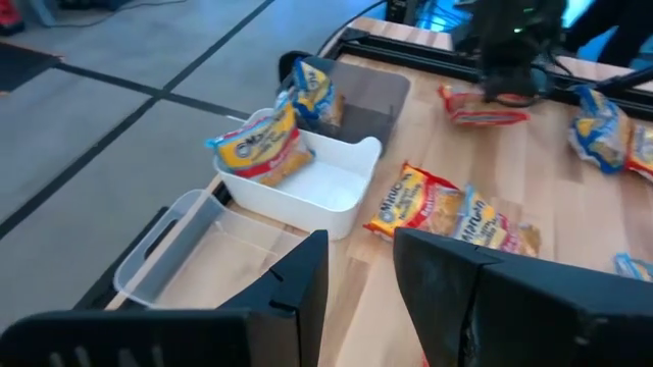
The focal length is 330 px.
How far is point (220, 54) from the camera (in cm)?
224.9
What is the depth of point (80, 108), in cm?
184.7
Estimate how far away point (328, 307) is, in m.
0.391
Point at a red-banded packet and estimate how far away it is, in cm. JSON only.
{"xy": [470, 112], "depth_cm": 58.9}
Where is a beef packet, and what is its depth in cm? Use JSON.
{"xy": [263, 152], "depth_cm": 44.9}
